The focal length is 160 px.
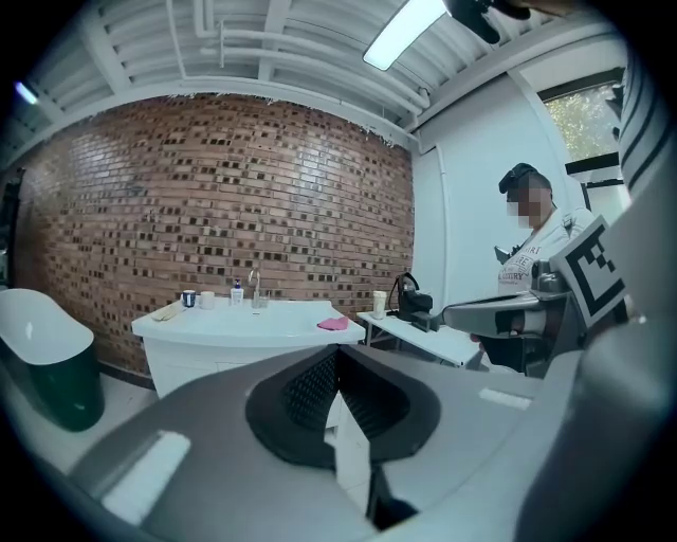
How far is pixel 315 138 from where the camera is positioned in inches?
43.33

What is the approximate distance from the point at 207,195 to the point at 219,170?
18.9 cm

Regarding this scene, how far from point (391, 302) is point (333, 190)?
1054 millimetres

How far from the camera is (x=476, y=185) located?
965 millimetres

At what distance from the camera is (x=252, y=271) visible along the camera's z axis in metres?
0.97

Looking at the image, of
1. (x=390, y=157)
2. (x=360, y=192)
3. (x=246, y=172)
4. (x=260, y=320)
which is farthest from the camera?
(x=390, y=157)

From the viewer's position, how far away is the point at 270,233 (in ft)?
3.31

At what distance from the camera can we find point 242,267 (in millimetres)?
945

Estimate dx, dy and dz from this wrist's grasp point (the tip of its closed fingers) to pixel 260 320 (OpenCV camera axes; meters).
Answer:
(-0.415, 0.214, 0.653)

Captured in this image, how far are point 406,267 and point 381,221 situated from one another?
20.82 inches

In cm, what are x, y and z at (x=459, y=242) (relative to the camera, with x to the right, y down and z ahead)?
(98.8, -21.3, 112.1)

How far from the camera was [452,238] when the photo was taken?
1.18 metres

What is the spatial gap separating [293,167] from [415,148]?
4.834 feet

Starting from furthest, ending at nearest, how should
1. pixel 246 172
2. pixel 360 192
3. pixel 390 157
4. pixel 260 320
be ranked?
pixel 390 157 > pixel 360 192 > pixel 246 172 > pixel 260 320

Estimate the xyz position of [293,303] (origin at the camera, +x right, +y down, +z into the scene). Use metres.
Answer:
(-0.314, 0.239, 1.071)

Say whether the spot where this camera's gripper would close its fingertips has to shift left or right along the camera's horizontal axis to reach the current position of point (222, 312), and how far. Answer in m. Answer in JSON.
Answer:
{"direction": "left", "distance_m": 0.665}

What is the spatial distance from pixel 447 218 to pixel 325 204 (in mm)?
1049

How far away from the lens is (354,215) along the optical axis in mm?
1269

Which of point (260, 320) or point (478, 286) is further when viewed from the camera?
point (478, 286)

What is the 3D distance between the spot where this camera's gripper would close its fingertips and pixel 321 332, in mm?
581

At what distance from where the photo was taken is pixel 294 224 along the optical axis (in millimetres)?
1074

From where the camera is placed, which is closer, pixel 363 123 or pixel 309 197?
pixel 309 197

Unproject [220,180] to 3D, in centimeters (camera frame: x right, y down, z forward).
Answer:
(-79.2, -59.3, 84.6)

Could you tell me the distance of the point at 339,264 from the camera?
122.6 cm

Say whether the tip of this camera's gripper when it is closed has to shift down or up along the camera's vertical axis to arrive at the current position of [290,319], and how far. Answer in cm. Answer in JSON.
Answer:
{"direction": "down", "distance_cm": 22.3}

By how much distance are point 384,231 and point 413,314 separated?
781 mm

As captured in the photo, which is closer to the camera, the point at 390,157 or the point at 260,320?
the point at 260,320
